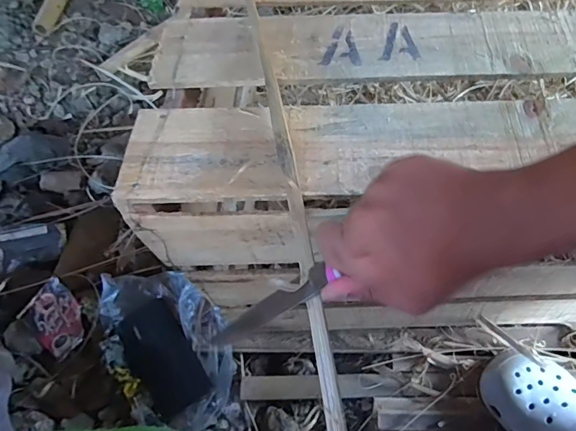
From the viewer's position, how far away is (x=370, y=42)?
0.410m

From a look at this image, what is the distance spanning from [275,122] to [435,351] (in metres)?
0.428

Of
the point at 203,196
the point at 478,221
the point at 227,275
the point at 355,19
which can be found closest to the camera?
the point at 478,221

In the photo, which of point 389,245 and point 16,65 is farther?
point 16,65

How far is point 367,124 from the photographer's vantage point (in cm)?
36.2

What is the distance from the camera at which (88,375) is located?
2.263 ft

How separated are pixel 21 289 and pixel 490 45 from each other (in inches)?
29.41

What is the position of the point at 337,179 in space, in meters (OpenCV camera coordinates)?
(0.042, -0.029, 0.342)

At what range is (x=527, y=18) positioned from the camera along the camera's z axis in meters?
0.395

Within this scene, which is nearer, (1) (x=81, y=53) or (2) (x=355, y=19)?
(2) (x=355, y=19)

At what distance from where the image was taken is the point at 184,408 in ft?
2.139

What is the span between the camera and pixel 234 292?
0.490m

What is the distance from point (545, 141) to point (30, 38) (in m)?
1.066

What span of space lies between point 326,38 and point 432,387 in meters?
0.471

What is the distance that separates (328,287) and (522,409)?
16.11 inches

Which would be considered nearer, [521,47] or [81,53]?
[521,47]

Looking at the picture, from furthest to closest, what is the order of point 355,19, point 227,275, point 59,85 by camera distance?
point 59,85
point 227,275
point 355,19

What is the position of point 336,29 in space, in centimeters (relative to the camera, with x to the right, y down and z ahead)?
(5.1, -18.5, 42.4)

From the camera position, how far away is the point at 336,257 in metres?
0.263

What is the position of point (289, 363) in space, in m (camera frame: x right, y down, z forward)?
(0.010, 0.223, 0.666)

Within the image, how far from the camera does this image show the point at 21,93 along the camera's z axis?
0.967 m

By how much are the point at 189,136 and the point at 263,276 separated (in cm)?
16.3

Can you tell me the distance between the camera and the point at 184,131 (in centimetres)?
38.7
